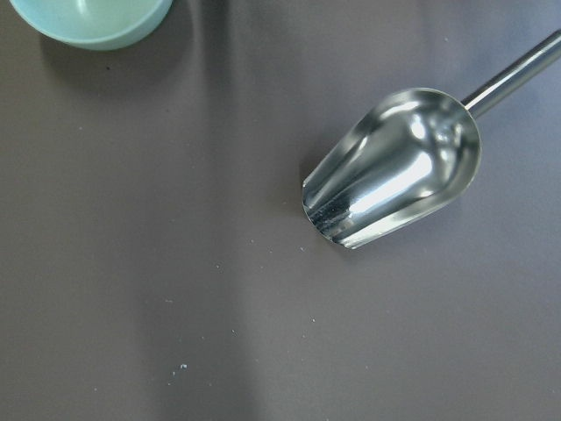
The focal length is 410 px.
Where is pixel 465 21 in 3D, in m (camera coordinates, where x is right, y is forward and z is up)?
(0.161, 0.353, 0.164)

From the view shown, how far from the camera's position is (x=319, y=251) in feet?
1.15

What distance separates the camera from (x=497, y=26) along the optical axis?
353mm

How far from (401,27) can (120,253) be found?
1.031 ft

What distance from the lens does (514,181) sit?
1.152 ft

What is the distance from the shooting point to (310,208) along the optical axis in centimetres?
34.1

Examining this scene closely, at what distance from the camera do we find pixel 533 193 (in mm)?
351

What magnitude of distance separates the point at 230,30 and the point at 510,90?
0.25 m

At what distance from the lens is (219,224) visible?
0.35m

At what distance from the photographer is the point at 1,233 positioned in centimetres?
35.1

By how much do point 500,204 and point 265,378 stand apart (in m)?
0.25

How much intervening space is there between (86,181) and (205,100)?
0.410 ft

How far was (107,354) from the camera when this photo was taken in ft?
1.15

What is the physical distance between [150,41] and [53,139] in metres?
0.12

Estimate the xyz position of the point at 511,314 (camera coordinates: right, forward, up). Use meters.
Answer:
(0.198, 0.349, -0.091)

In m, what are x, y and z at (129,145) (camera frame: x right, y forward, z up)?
(-0.133, 0.353, 0.056)

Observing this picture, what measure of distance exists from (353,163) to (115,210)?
207mm

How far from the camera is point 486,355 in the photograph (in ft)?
1.14
